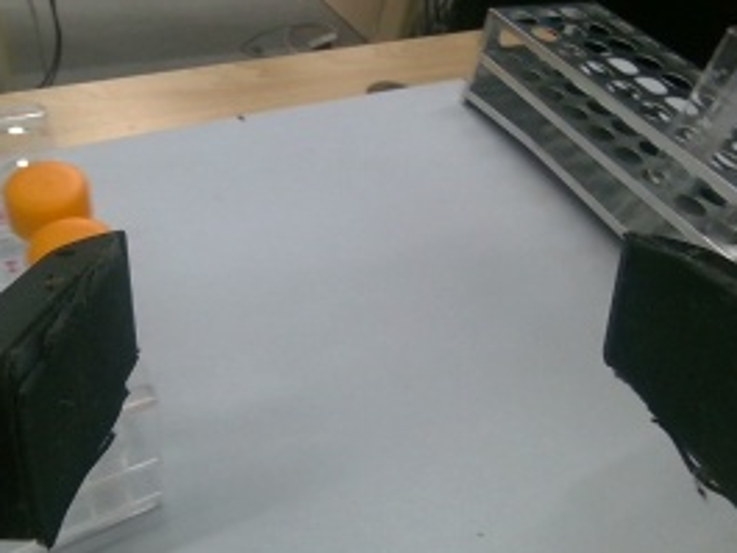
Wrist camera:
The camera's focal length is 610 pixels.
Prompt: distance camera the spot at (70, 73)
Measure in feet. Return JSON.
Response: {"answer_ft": 5.0}

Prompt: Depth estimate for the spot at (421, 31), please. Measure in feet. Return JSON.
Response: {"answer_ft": 6.1}

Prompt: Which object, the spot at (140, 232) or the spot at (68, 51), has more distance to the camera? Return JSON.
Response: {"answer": "spot at (68, 51)"}

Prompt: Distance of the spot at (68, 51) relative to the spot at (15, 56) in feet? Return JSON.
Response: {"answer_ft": 0.5}

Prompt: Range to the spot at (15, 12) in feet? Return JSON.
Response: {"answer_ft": 5.2}

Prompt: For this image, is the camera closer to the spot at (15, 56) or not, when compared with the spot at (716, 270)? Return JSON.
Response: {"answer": false}

